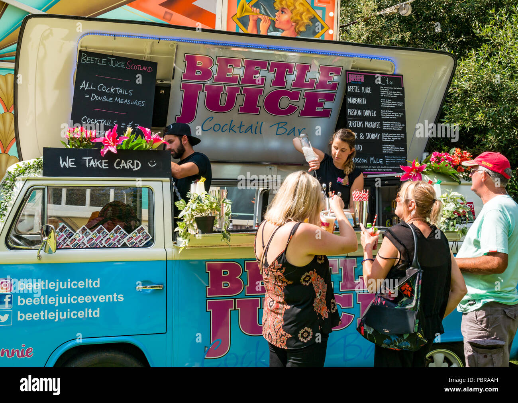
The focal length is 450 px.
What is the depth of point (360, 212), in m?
3.63
